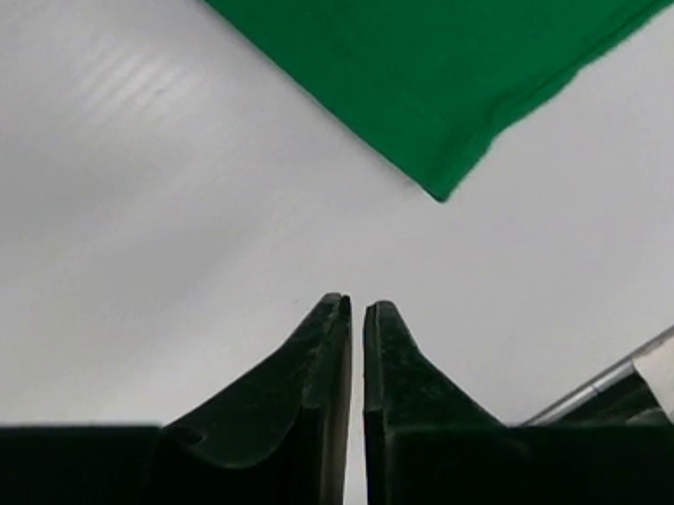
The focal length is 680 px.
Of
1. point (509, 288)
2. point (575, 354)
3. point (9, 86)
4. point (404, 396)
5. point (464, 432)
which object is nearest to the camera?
point (464, 432)

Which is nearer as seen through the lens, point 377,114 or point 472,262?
point 377,114

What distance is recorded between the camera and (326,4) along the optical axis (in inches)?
6.62

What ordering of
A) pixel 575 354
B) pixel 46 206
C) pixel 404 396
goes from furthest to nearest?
1. pixel 575 354
2. pixel 46 206
3. pixel 404 396

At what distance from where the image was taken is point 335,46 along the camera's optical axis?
177mm

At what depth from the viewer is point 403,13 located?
175mm

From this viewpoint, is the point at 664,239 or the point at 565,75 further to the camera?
the point at 664,239

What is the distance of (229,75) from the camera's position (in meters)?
0.18

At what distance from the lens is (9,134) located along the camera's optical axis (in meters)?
0.17

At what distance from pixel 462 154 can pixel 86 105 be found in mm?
109

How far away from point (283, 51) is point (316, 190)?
0.05m

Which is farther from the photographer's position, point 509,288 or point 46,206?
point 509,288

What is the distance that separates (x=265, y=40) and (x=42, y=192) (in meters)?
0.07

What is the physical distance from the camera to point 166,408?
0.839 feet

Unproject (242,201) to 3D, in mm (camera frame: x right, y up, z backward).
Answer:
(-28, 15, -204)

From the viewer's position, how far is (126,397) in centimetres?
24.6

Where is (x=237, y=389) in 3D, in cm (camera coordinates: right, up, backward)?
(-1.3, -1.8, -9.3)

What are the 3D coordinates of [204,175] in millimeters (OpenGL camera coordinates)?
(-37, 22, -195)

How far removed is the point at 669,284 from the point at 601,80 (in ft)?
0.43

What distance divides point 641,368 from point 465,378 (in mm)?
105

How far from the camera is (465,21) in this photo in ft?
0.59

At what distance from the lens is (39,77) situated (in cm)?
16.5

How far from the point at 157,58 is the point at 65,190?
4.5 centimetres
